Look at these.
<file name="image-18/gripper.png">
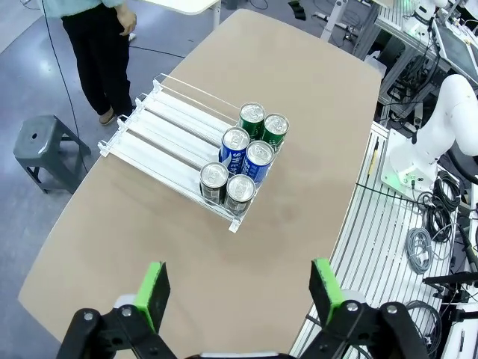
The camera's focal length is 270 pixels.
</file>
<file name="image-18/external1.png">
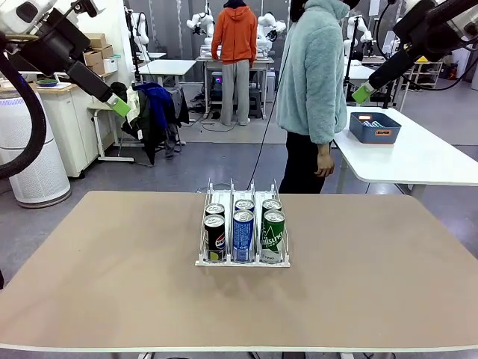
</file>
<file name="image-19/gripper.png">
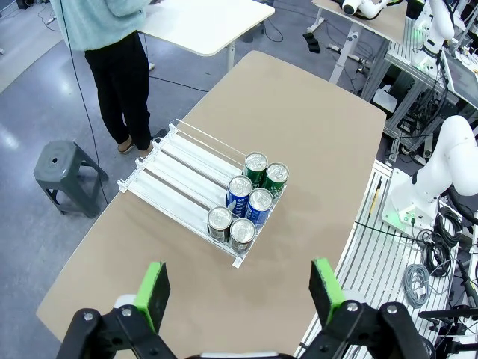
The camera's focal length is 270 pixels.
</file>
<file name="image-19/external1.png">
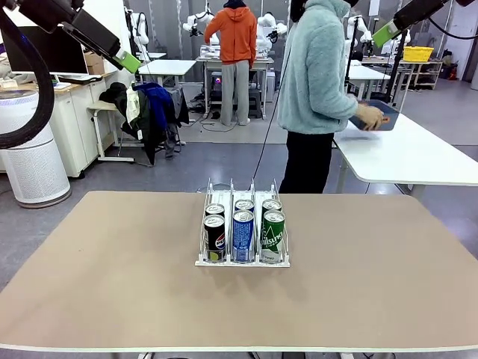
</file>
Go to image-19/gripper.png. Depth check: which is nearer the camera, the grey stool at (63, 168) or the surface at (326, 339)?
surface at (326, 339)
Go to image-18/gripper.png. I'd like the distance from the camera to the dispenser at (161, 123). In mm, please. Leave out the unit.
647
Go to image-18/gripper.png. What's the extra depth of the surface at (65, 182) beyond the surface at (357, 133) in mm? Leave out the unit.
574
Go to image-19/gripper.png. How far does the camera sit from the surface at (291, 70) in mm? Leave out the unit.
960
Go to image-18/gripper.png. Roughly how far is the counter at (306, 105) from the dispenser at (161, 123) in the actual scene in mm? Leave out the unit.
403
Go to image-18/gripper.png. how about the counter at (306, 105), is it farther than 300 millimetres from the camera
Yes
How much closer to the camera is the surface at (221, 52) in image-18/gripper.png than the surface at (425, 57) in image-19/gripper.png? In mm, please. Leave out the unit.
530
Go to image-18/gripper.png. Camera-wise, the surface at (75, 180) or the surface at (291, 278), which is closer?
surface at (291, 278)
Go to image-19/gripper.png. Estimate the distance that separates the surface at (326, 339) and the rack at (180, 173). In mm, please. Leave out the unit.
666
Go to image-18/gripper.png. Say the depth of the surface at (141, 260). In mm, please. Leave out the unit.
526
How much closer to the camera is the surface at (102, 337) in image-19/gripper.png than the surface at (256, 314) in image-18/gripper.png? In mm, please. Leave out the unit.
430
